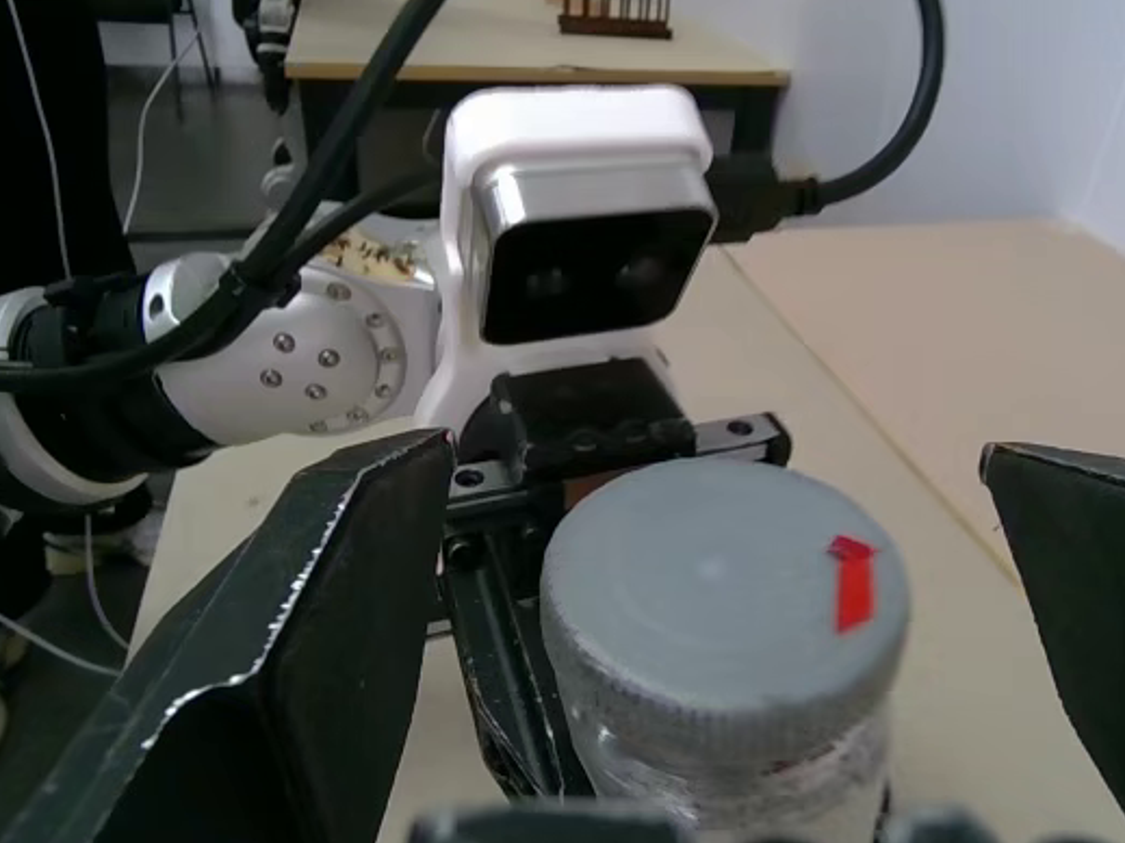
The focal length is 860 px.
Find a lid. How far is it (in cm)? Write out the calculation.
Position in the image: (718, 605)
Edges: (545, 610), (907, 610)
Apparent size = 907 - 545 = 362 px
Physical size ≈ 4.2 cm
Distance = focal length × physical size / apparent size = 860 × 4.2 / 362 = 10.0 cm
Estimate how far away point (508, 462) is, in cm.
16.2
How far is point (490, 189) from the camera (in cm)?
13.7
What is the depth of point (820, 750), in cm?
9.3
